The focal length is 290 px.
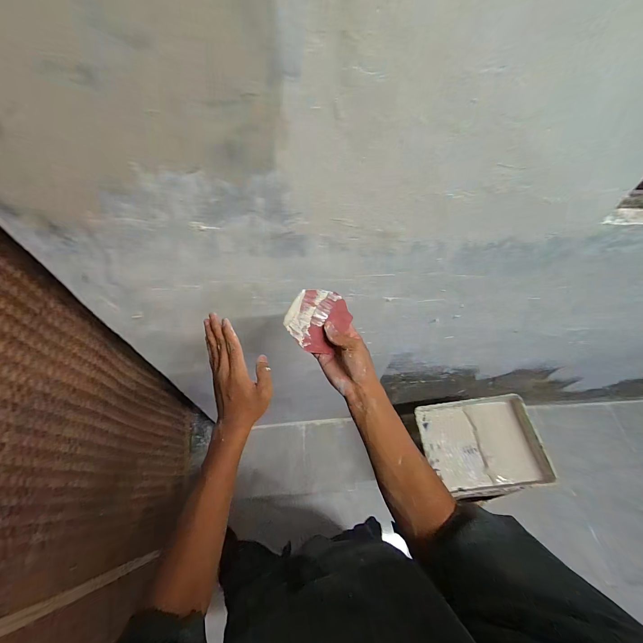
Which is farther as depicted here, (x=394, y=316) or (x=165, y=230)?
(x=394, y=316)

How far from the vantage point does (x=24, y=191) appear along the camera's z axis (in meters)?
0.370

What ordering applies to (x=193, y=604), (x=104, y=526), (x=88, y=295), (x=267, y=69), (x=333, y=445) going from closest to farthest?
1. (x=267, y=69)
2. (x=193, y=604)
3. (x=88, y=295)
4. (x=104, y=526)
5. (x=333, y=445)

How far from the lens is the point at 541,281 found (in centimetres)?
60.3

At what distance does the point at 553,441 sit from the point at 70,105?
80.63 inches

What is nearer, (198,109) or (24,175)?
(198,109)

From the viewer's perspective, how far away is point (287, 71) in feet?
0.942

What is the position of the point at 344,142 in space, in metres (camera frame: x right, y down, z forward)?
(0.027, -0.211, 0.345)

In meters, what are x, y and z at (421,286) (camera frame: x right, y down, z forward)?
(0.203, -0.072, 0.598)

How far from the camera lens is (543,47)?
288 millimetres

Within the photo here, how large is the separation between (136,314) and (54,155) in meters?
0.331

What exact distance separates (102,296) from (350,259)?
46.7 cm

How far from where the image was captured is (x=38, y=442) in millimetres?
581

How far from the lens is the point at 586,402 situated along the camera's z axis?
1.434m

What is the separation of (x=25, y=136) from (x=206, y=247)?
0.219 metres

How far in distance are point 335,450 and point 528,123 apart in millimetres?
1286

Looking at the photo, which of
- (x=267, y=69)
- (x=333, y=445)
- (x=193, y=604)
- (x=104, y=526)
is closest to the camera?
(x=267, y=69)

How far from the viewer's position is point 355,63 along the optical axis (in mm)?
287

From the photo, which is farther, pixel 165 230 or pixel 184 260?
pixel 184 260

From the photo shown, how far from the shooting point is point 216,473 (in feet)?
1.325

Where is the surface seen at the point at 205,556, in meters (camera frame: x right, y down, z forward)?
(-0.141, 0.285, 0.356)

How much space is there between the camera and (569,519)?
1228 millimetres

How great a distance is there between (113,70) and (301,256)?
0.305 m
